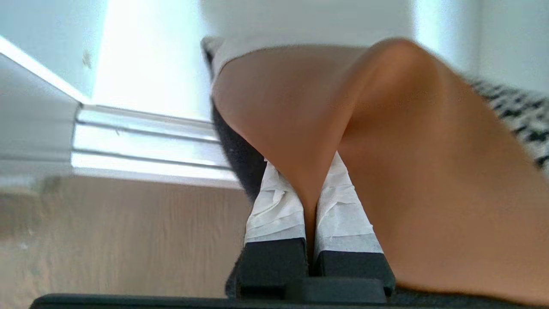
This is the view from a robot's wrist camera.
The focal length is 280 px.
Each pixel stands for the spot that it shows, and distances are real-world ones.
How far from the spot at x=525, y=19 is the spot at x=125, y=169? Tell me briefly.
About 764 millimetres.
Between the spot at x=101, y=101 and the spot at x=157, y=97, how far is it? Tell me briefly.
I'd say 66 millimetres.
Quick check: how far is the spot at x=152, y=74 from the spot at x=44, y=209? Tell me briefly.
Best guess: 236 millimetres.
